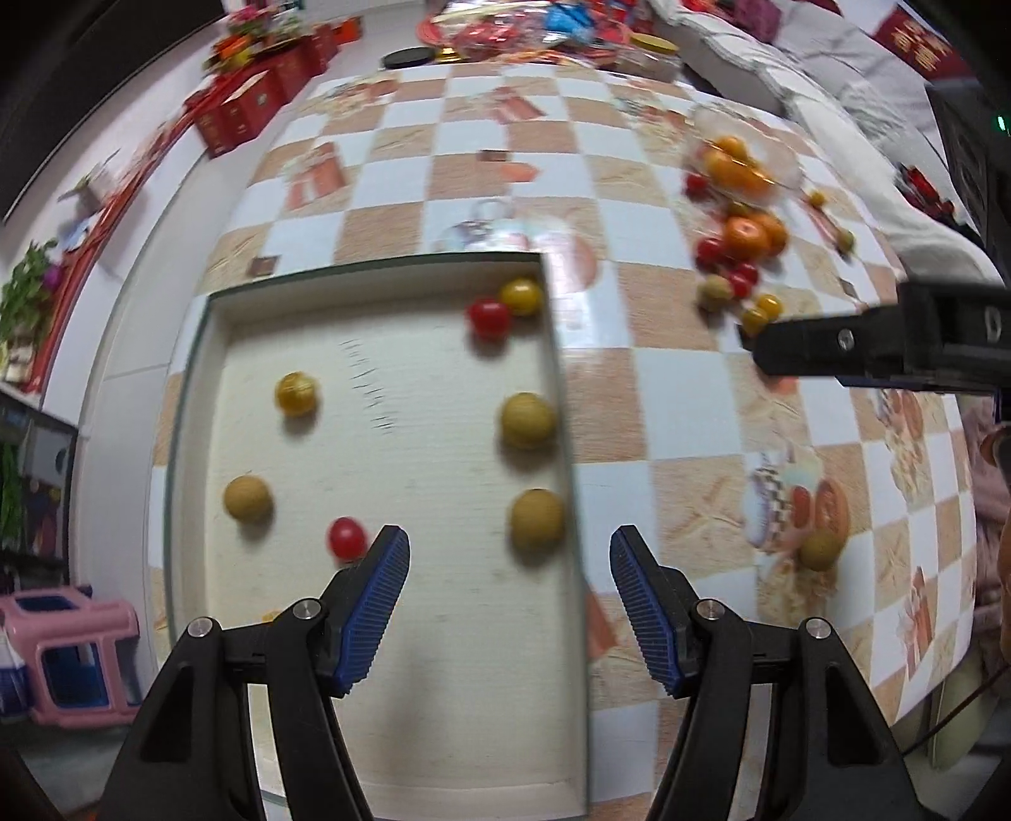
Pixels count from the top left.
Viewing this photo the right way up, on which side of the tan round fruit @ (247,494) does the red tomato @ (490,317) appear: left or right? right
Cropping in from just one edge, from which edge, bottom or top, would the red tomato @ (490,317) survive longer than the tan round fruit @ (247,494)? bottom
If paper is unrolled rightward across the image from beyond both, which of the red tomato @ (490,317) or the tan round fruit @ (247,494) vanishes under it first? the tan round fruit
